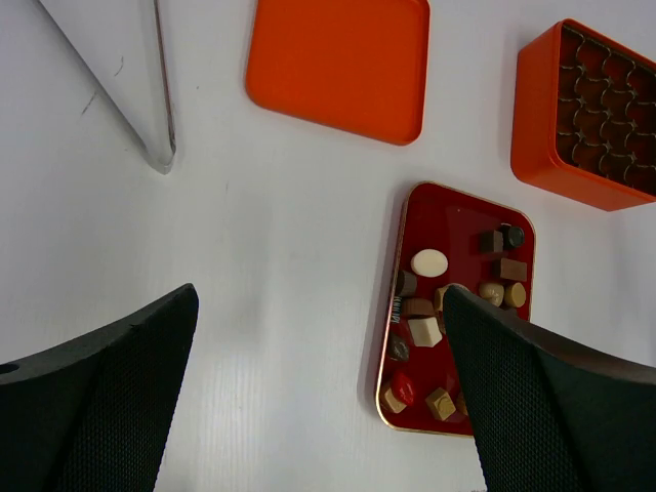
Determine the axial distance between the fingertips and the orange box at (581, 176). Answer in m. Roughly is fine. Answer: Close to 0.25m.
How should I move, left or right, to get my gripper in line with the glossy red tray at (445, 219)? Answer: The glossy red tray at (445, 219)? right.
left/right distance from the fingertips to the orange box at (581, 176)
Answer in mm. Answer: Looks like 281mm right.
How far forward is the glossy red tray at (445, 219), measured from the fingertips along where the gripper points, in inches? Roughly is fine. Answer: 8in.
